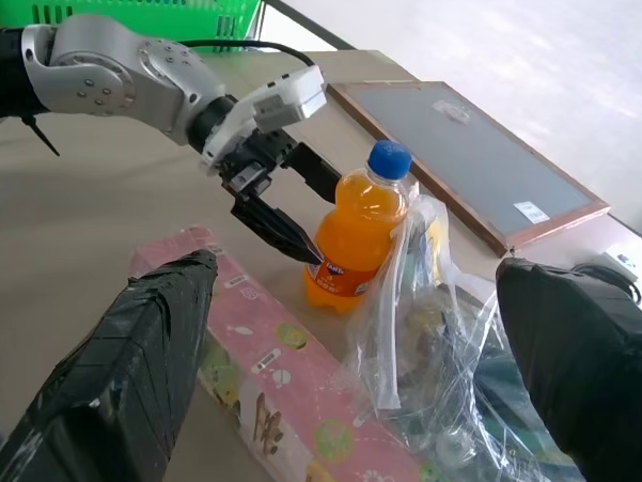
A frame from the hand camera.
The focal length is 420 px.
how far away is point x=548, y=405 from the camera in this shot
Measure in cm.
8.0 cm.

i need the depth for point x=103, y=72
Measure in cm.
27.5 cm.

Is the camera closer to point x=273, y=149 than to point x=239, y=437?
No.

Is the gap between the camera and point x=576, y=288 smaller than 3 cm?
No.

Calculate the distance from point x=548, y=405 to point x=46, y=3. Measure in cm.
64.5 cm.

